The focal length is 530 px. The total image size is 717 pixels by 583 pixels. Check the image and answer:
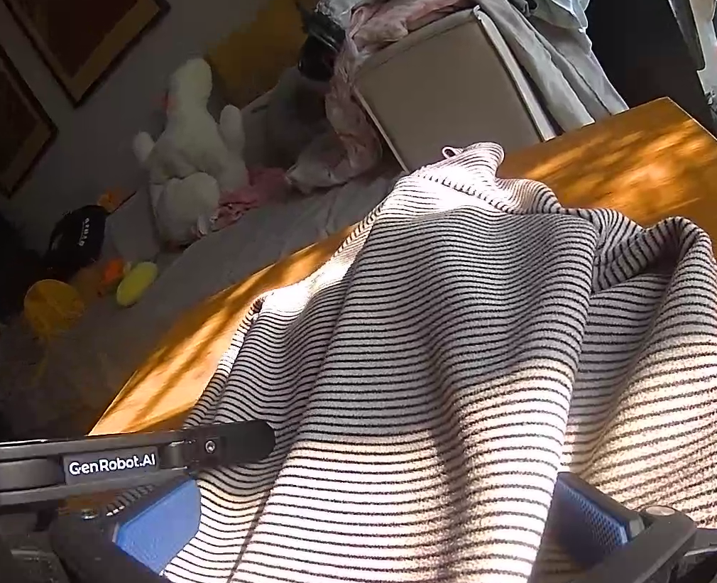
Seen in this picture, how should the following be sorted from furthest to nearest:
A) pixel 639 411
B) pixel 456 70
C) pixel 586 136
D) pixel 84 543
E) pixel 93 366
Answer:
pixel 93 366
pixel 456 70
pixel 586 136
pixel 639 411
pixel 84 543

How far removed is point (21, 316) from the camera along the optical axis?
2.088 metres

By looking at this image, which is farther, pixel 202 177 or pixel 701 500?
pixel 202 177

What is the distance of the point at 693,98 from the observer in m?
1.062

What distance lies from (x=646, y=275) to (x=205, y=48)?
6.162 feet

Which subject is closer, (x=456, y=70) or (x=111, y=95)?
(x=456, y=70)

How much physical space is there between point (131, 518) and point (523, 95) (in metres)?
0.797

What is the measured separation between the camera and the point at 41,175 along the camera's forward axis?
2298mm

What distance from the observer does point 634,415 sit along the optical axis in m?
0.134

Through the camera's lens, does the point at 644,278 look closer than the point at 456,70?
Yes

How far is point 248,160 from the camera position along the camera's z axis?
5.059 ft

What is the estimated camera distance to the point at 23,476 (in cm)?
14.4

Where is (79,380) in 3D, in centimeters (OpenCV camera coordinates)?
(-94.3, 27.7, 159.2)

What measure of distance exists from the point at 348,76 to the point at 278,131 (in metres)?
0.637

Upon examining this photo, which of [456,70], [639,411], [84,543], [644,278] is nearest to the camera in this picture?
[84,543]

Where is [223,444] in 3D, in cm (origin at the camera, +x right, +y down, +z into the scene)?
(-5.1, 5.6, 18.7)

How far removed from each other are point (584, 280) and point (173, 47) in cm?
196.6

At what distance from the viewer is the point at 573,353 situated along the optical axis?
0.163 metres

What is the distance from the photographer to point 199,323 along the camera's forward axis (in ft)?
1.854

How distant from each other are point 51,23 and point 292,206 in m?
1.701

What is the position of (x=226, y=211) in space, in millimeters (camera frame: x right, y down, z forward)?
(-386, -238, 1509)

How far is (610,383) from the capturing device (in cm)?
15.9

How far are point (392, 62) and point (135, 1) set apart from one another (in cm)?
147.7
